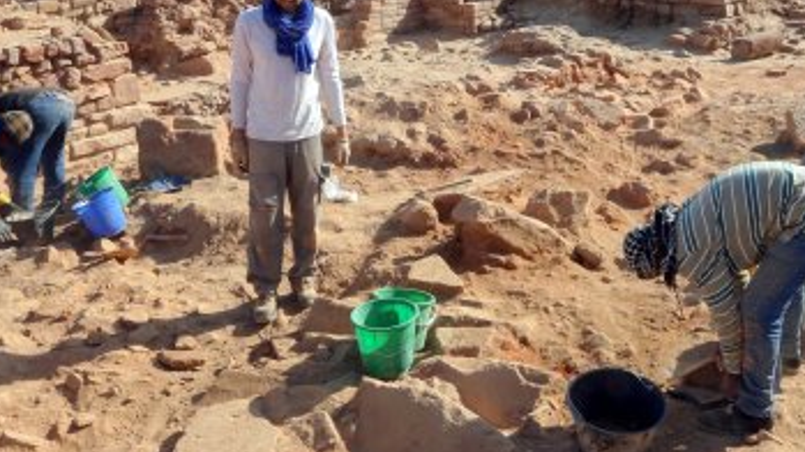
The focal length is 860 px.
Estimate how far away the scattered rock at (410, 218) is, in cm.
475.0
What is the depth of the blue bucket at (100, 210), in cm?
480.5
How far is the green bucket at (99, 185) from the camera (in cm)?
494.9
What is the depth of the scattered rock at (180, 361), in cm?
365.2
